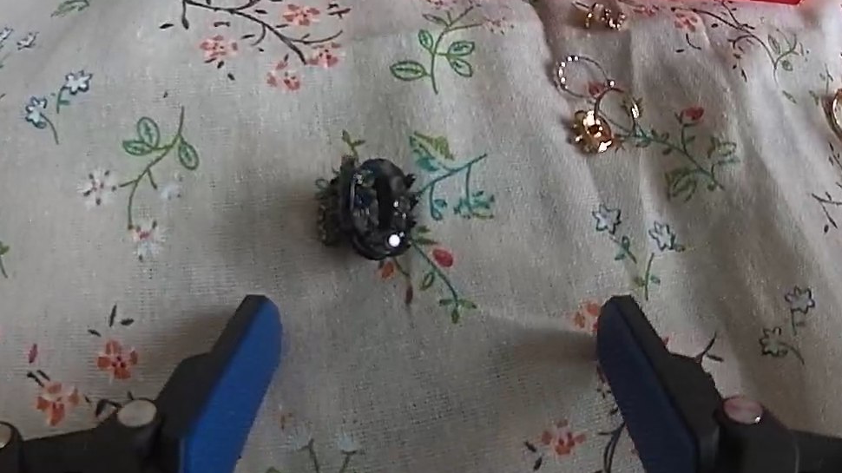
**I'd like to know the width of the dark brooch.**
Roughly 24 millimeters.

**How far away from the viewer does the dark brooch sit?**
The depth is 121 millimeters.

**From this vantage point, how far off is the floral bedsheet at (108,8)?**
Somewhere near 144 millimeters.

